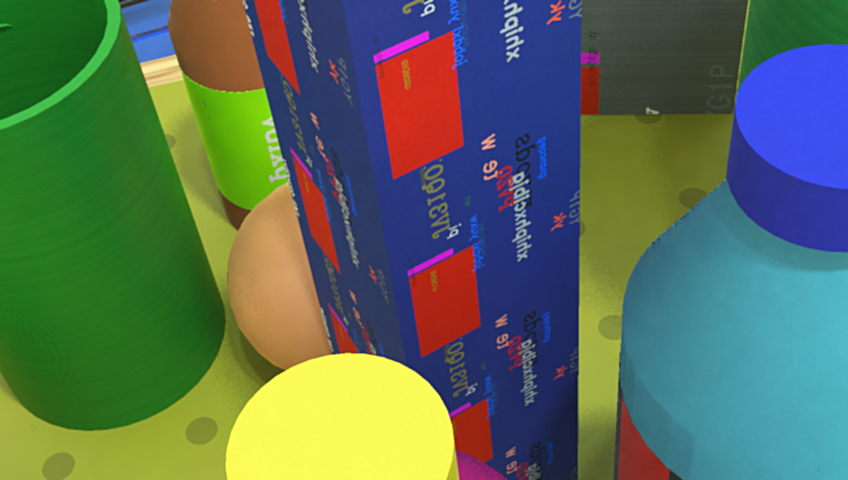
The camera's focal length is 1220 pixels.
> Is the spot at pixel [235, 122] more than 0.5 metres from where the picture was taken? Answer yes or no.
no
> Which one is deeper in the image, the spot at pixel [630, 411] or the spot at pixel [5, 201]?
spot at pixel [5, 201]
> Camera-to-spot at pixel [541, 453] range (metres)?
0.291
